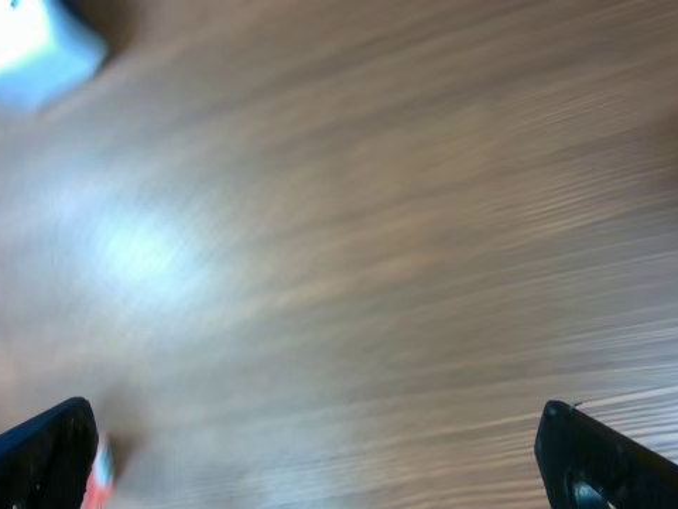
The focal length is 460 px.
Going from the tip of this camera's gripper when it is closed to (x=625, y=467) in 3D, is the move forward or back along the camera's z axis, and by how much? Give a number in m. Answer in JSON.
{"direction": "back", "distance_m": 0.024}

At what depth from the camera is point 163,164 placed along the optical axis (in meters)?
0.36

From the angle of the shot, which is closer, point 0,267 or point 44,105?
point 44,105

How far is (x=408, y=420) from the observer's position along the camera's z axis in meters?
0.35

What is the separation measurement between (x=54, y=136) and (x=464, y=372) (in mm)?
378

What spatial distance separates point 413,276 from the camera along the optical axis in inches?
13.22

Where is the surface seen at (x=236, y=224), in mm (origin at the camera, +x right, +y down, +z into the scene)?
(-80, -24, 352)

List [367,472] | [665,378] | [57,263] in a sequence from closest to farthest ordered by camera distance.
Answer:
[665,378] → [367,472] → [57,263]

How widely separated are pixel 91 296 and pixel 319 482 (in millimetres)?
245

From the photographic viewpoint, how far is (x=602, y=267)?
1.031ft

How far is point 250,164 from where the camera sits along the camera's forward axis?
1.132 ft

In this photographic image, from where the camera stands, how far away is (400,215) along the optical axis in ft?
1.09

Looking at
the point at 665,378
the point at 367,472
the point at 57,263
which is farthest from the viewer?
the point at 57,263

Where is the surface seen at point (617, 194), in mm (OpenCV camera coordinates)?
(183, -39, 308)

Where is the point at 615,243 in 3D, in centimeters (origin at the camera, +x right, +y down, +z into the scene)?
(18.3, -0.7, 31.2)

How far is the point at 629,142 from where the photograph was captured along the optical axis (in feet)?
1.00

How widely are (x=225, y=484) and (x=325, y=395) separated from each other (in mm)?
121

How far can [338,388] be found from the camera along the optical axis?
1.160 feet

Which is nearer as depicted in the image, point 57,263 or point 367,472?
point 367,472

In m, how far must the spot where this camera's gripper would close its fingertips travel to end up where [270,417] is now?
0.29

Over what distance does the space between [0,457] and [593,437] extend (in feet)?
0.31

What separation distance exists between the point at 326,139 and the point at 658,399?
28.9cm

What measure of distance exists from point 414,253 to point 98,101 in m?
0.28

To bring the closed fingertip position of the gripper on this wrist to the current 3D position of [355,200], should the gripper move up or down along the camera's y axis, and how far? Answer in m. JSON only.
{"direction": "up", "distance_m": 0.074}

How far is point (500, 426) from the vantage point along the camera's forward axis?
33.7 centimetres

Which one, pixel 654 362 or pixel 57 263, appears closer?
pixel 654 362

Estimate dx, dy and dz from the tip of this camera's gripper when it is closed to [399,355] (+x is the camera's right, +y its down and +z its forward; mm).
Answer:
(49, 40, 248)
